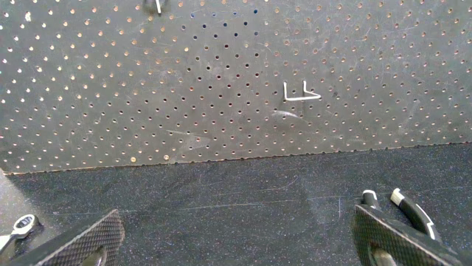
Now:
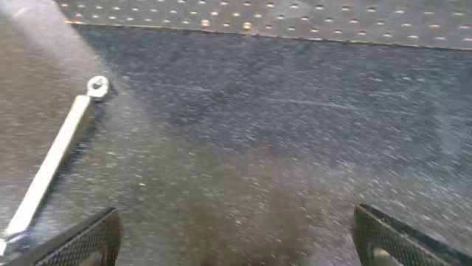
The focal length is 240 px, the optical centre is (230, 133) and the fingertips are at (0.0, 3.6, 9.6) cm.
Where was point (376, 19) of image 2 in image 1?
[255, 142]
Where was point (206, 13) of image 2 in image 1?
[133, 152]
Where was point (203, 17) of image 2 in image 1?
[131, 155]
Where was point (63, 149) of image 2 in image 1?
out of view
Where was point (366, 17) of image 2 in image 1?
[248, 141]
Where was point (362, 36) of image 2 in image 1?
[250, 153]
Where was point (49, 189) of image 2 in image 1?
out of view
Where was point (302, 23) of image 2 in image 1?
[206, 150]
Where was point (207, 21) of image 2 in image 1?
[135, 157]
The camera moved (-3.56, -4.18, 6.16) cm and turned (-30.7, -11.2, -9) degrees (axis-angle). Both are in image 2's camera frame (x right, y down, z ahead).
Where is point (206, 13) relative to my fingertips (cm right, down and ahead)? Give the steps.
Match in image 1: (133, 152)
Lens distortion: small, but the parallax is too slight for a reliable depth
Estimated depth ≈ 28.2 cm
Right of the camera = (x − centre x) × depth ÷ focal length = (206 − 230) × 28.2 ÷ 240 = -2.8 cm
Down from the camera = (y − centre y) × depth ÷ focal length = (13 − 133) × 28.2 ÷ 240 = -14.1 cm
From the fingertips = (right, down, depth) − fingertips = (-2.8, -14.1, 28.2) − (0.0, 3.6, 9.6) = (-2.8, -17.7, 18.6) cm
Would the fingertips close on that exact spot? no
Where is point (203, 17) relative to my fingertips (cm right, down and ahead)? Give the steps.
Match in image 1: (131, 155)
Lens distortion: small, but the parallax is too slight for a reliable depth
Estimated depth ≈ 28.6 cm
Right of the camera = (x − centre x) × depth ÷ focal length = (203 − 230) × 28.6 ÷ 240 = -3.2 cm
Down from the camera = (y − centre y) × depth ÷ focal length = (17 − 133) × 28.6 ÷ 240 = -13.8 cm
From the fingertips = (right, down, depth) − fingertips = (-3.2, -13.8, 28.6) − (0.0, 3.6, 9.6) = (-3.2, -17.4, 19.0) cm
Would the fingertips close on that exact spot? no
